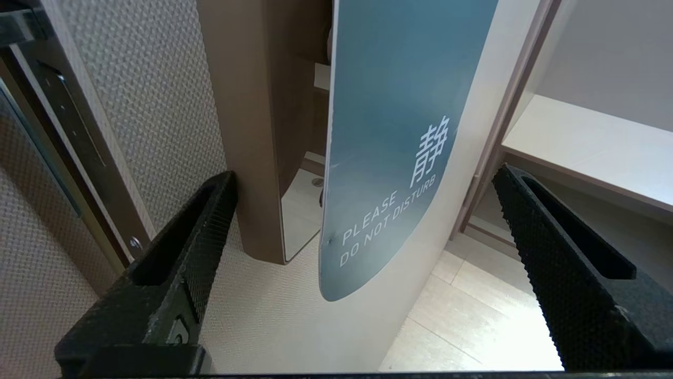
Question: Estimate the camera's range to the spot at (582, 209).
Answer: 122 cm

